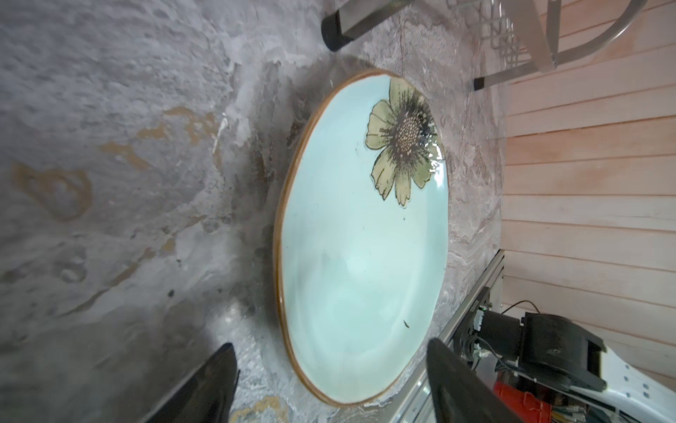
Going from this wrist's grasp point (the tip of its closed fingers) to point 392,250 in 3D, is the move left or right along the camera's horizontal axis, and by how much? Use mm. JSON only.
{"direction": "right", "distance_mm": 47}

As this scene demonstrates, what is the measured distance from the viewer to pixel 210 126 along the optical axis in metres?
0.093

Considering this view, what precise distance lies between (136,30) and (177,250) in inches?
2.70

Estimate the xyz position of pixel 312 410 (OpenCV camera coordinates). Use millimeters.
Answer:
(-12, 110, 144)

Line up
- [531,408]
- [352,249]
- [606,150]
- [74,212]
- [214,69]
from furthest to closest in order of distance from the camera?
[531,408]
[606,150]
[352,249]
[214,69]
[74,212]

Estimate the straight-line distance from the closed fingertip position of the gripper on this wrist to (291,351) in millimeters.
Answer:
19

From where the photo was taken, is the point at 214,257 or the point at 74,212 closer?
the point at 74,212

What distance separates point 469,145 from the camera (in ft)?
1.102

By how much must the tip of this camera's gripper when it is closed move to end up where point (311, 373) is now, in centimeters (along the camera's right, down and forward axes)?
(-1.0, 2.0, 1.9)

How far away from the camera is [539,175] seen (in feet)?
1.866

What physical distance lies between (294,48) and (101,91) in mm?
81

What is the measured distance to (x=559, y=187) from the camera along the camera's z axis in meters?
0.548

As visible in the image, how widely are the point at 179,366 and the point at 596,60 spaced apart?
80.2 cm

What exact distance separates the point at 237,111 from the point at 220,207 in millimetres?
38

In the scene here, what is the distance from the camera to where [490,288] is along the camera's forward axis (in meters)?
0.511

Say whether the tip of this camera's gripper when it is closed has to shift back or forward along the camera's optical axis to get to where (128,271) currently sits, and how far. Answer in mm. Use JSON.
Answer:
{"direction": "back", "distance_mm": 17}

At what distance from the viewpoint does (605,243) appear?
1.691 ft

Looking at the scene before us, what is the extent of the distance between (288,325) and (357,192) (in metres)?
0.081

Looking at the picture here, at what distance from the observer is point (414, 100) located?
0.162 m

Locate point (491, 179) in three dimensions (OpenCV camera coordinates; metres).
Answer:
(0.306, -0.066, 0.455)

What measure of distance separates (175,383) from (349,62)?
0.174 meters

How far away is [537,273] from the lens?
60.1 cm

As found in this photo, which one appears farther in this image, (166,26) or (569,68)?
(569,68)

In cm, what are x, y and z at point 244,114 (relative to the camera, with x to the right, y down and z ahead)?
(-3.8, -4.1, 10.2)

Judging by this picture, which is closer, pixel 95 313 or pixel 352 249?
pixel 95 313

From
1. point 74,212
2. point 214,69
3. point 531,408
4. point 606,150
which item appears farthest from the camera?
point 531,408

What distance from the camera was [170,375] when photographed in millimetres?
87
